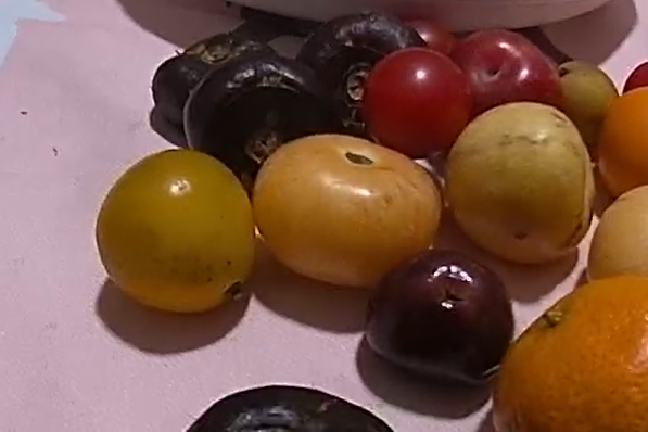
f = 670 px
Printed on a clear overhead transparency and flipped over, which side of the yellow-orange round fruit seen at (611, 393) would the dark purple fruit seen at (443, 309) show up on, left or right?
a. right b. left
a. right
Cropping steadily from the left border, which object starts losing pixels first: the small yellow fruit seen at (177, 221) or the dark purple fruit seen at (443, 309)?
a. the small yellow fruit b. the dark purple fruit
a. the small yellow fruit
After rotating the frame by 180°, which direction from the small yellow fruit seen at (177, 221), left or right, would you look to find the yellow-orange round fruit seen at (611, 393)?
a. left b. right
a. left
